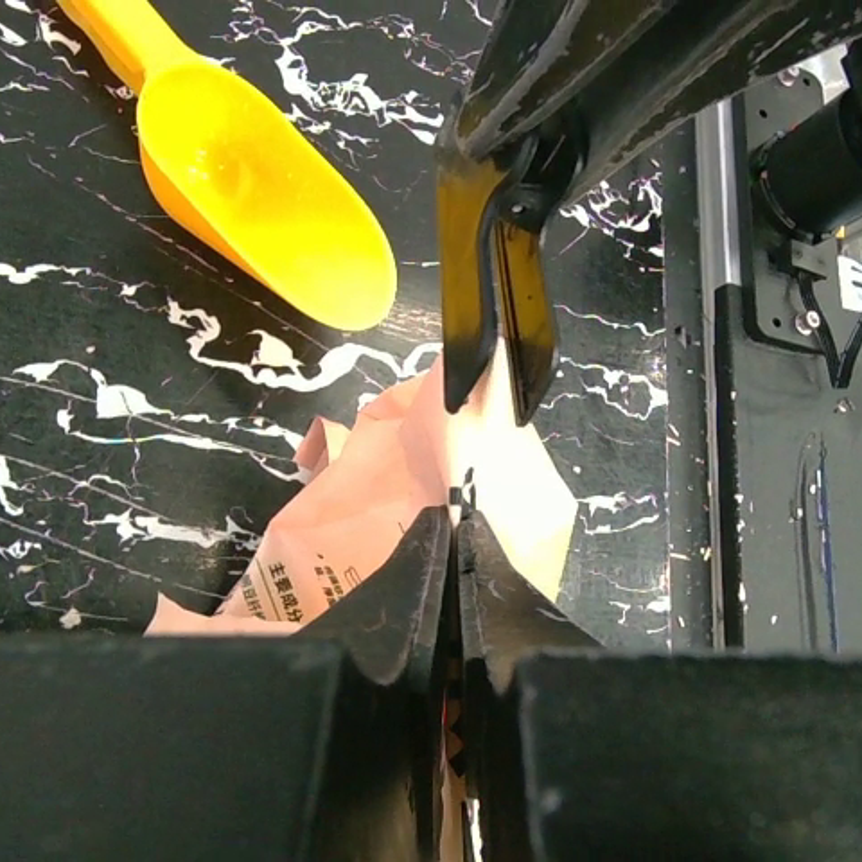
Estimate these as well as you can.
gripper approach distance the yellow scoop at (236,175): 18.3 centimeters.
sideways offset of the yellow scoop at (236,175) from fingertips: 9.1 centimeters to the left.
